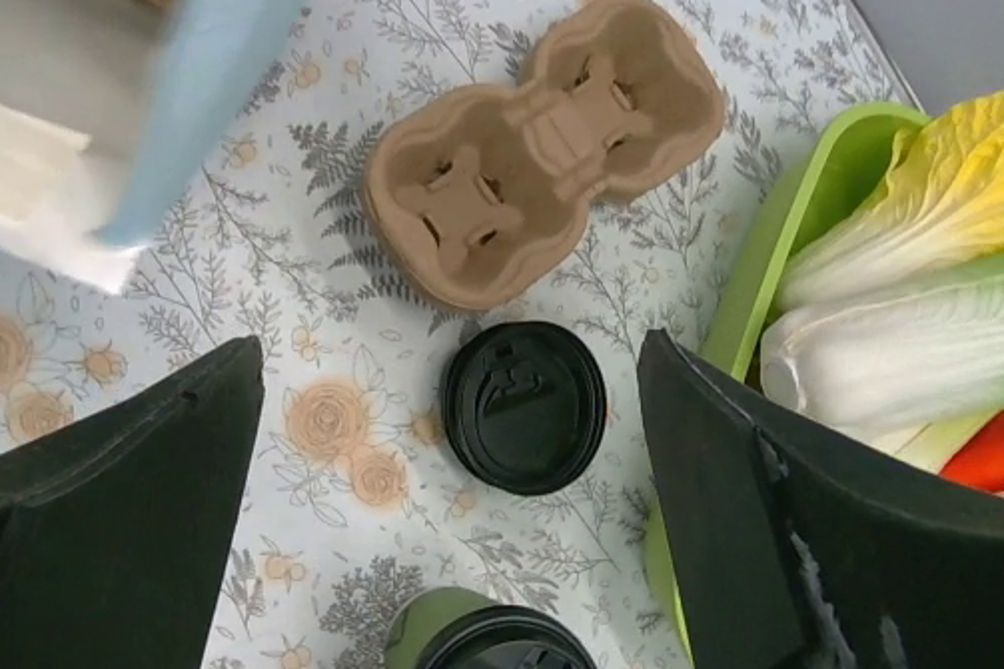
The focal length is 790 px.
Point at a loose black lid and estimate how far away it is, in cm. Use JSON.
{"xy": [521, 406], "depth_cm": 42.9}
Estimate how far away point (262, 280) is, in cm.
42.4
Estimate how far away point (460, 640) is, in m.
0.315
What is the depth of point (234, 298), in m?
0.418
